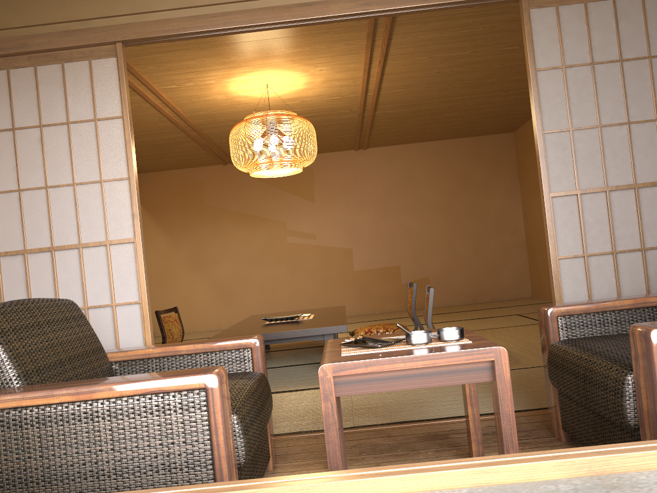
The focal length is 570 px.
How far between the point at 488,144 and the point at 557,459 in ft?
26.6

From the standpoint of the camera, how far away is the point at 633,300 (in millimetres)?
2211

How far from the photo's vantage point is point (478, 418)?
6.78ft

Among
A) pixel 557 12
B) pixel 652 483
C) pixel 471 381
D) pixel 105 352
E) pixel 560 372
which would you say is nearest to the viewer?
pixel 652 483

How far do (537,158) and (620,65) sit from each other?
0.58 meters

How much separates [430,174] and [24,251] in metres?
6.70

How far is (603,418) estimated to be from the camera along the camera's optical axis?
5.97 ft

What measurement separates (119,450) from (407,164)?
7542mm

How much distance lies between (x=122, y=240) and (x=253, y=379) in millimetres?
1096

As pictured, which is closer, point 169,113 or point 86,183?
point 86,183

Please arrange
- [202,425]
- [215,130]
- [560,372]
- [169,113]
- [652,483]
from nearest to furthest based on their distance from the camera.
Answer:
[652,483]
[202,425]
[560,372]
[169,113]
[215,130]

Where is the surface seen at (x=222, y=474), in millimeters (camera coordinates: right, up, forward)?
(-279, -567, 1494)

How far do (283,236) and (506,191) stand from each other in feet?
11.2

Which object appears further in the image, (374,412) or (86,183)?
(374,412)

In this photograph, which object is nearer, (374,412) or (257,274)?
(374,412)

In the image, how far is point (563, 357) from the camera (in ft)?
6.67

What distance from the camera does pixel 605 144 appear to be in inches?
126

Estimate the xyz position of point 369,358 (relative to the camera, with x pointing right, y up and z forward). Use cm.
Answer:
(12, -29, 163)

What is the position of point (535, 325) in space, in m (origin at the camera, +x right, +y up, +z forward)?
(2.00, -0.66, 5.51)

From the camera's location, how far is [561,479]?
96cm

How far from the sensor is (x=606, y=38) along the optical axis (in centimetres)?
369

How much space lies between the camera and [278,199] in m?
8.63

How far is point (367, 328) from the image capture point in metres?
5.37
